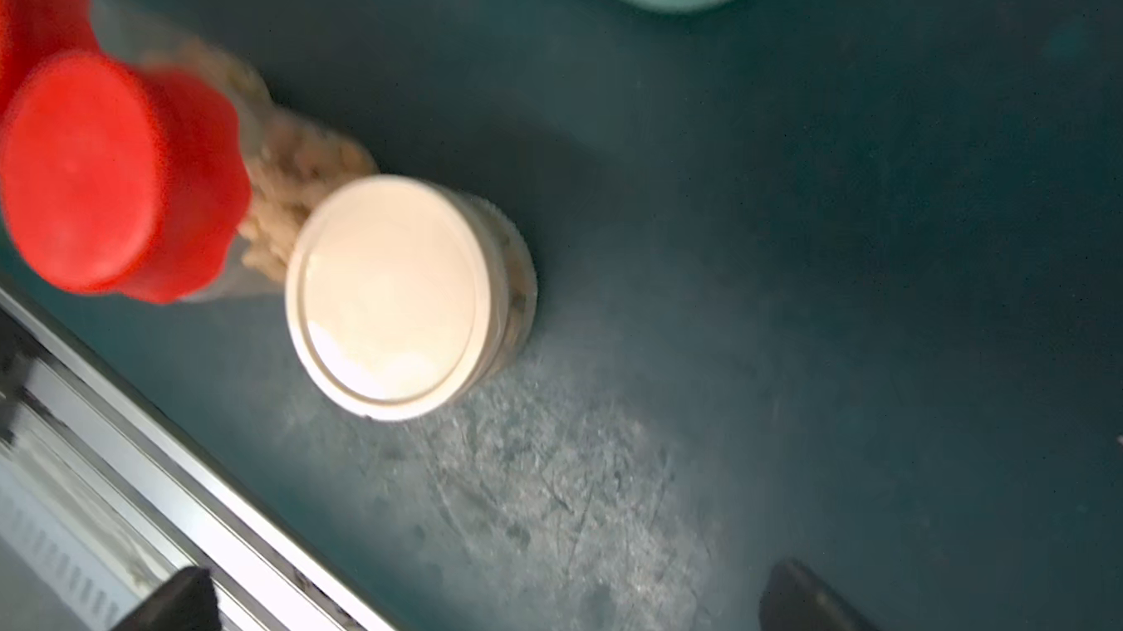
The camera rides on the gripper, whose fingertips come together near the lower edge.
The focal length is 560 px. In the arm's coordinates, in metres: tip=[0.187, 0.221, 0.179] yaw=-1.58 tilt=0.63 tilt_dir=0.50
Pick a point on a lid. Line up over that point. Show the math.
Lid: pixel (394, 323)
Where the gripper would land: (609, 431)
Offset right in the image: about -0.063 m
Offset up in the image: about 0.043 m
Image right, in the arm's axes = (cos(yaw), sin(yaw)) = (cos(-1.58), sin(-1.58)) = (-0.009, -1.000)
Image up, in the arm's axes = (-sin(yaw), cos(yaw)) = (1.000, -0.009)
Move = offset right * image right + offset up * image up = -0.063 * (-0.009, -1.000) + 0.043 * (1.000, -0.009) = (0.044, 0.063) m
Target = tip + move = (0.187, 0.221) + (0.044, 0.063) = (0.231, 0.284) m
Distance to move = sqrt(0.044^2 + 0.063^2) = 0.077 m
Lined up already (within 0.02 m)? 0.077 >= 0.02, so no
